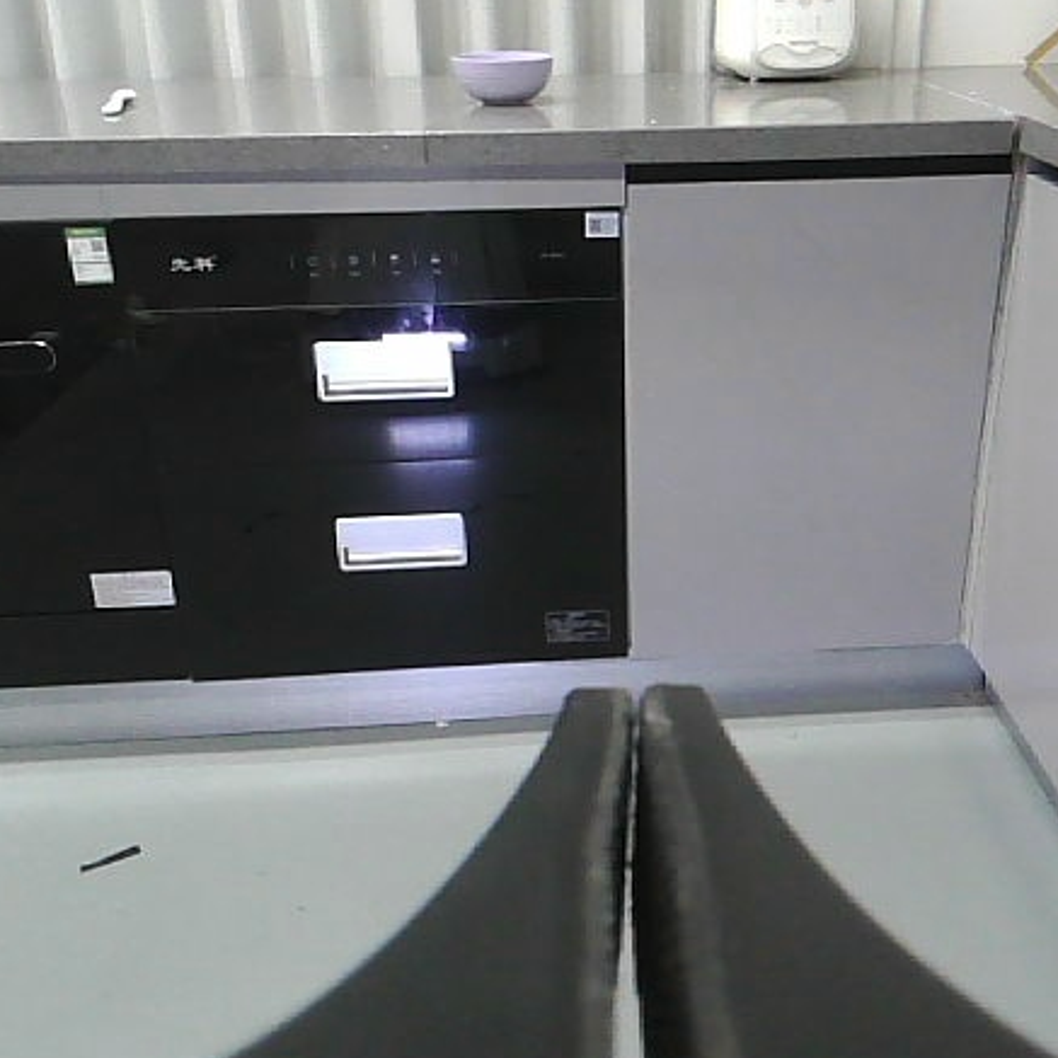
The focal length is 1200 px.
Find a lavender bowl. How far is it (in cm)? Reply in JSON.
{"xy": [497, 76], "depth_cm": 151.5}
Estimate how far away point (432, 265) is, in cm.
141.8
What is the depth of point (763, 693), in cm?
171.7
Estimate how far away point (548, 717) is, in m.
1.705
